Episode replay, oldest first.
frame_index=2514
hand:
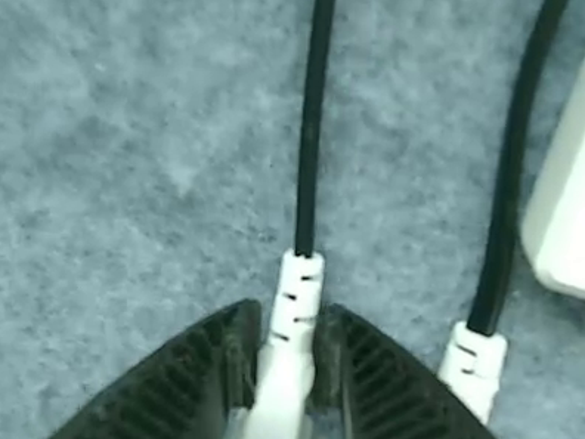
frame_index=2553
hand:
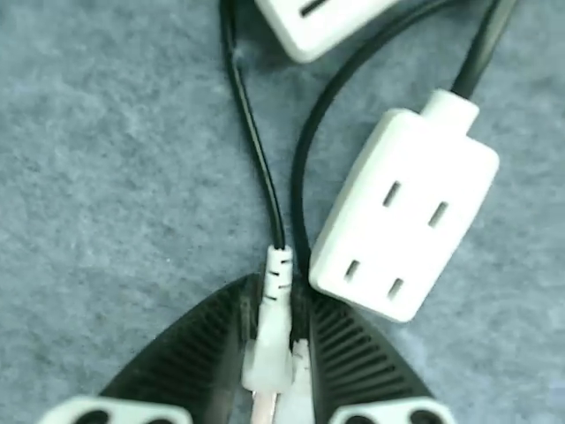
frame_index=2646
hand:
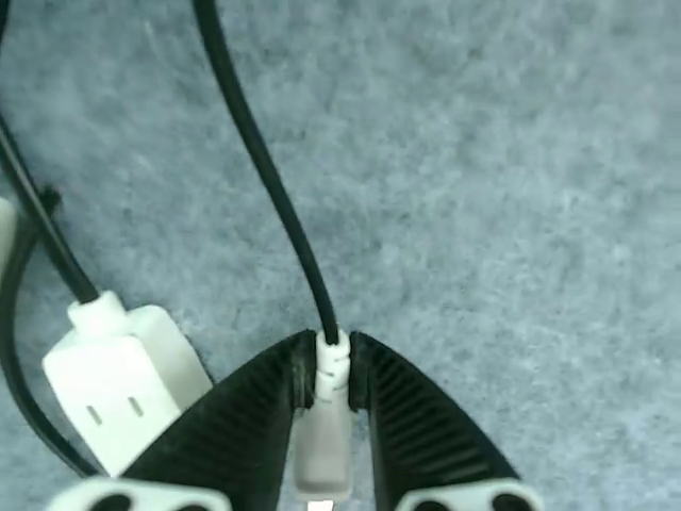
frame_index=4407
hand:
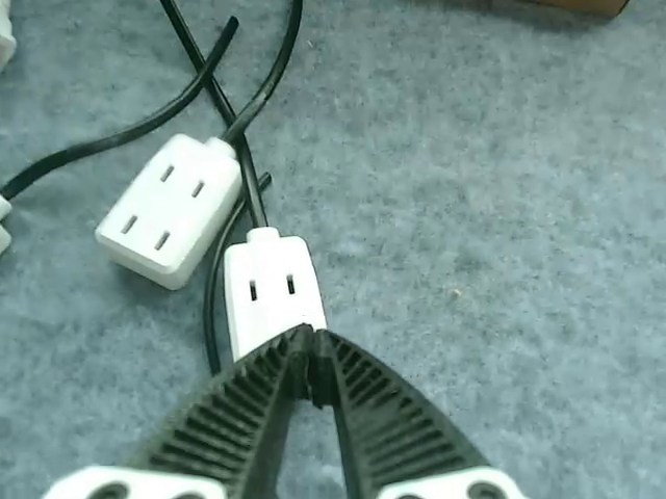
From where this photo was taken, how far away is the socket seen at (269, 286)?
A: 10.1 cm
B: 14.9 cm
B

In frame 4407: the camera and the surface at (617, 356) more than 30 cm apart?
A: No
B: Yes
A

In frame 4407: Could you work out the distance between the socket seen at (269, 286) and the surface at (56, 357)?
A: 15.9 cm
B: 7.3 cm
B

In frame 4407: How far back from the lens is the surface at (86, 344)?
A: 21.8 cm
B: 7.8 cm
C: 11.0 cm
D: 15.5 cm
D

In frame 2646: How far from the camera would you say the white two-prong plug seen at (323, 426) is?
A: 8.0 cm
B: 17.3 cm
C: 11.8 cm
C

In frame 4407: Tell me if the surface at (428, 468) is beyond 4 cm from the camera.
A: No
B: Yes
B

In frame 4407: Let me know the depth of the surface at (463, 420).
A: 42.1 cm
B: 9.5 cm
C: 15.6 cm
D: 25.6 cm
C

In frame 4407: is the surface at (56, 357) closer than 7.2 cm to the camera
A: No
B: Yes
A

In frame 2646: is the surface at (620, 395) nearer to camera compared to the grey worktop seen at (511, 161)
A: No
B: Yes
A

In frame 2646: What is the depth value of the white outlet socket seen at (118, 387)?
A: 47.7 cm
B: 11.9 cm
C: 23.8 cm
B

